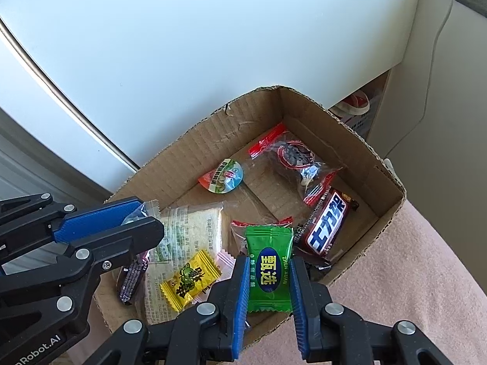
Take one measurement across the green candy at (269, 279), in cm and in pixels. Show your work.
Actual size ≈ 4.6 cm
Edge pixels: (269, 226), (269, 310)
Size in pixels = 310 − 226 = 84 px
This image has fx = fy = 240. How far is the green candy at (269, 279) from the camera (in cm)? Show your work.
Depth = focal length × actual size ÷ size in pixels = 240 × 4.6 ÷ 84 = 13.1 cm
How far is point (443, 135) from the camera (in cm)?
45.7
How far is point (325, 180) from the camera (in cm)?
21.3
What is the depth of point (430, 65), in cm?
37.1
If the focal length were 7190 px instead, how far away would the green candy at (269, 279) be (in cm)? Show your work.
Depth = focal length × actual size ÷ size in pixels = 7190 × 4.6 ÷ 84 = 393.7 cm
